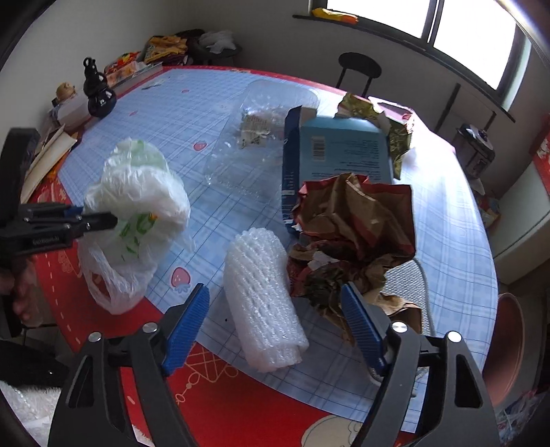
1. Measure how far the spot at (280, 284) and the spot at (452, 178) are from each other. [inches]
Roughly 17.4 in.
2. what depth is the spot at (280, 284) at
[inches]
Maybe 6.6 in.
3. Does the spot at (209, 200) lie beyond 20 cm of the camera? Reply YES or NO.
YES.
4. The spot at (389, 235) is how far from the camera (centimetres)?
About 15.8 cm.
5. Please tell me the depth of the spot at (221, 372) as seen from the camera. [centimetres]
It's 17.1 cm away.
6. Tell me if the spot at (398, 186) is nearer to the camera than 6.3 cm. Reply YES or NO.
NO.
